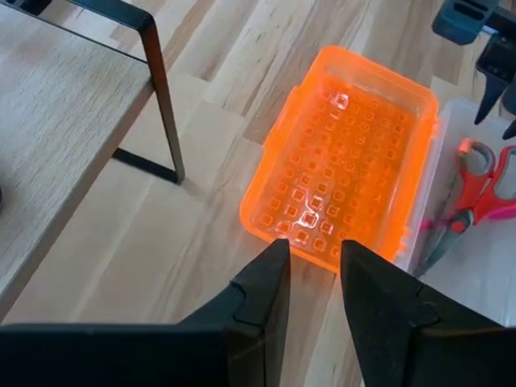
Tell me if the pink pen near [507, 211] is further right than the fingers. yes
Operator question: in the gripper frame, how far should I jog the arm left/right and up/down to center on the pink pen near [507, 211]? 20.6 cm to the right / 7.5 cm down
